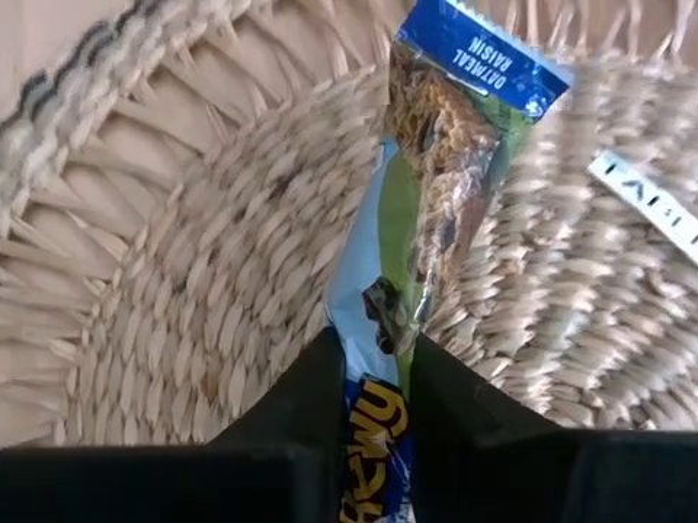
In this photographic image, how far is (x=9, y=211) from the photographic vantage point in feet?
0.438

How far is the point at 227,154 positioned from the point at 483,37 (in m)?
0.077

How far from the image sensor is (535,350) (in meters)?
0.123

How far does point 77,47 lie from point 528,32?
0.459ft

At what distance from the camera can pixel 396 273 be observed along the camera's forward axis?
8.7cm

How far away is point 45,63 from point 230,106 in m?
0.063

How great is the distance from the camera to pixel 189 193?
0.135 meters

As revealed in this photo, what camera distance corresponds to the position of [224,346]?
124 millimetres

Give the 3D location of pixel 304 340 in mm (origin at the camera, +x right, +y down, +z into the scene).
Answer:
(-12, 21, 124)

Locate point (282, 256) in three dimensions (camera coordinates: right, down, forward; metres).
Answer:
(-0.018, -0.001, 0.129)

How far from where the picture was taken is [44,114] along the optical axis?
14.0 cm

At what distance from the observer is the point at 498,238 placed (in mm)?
130

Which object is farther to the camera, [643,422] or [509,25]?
[509,25]

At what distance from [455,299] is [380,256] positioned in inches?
1.79

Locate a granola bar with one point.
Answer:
[450,161]

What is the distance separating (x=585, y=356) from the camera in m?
0.123

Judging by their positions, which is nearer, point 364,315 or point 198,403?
point 364,315

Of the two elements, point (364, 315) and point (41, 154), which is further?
point (41, 154)
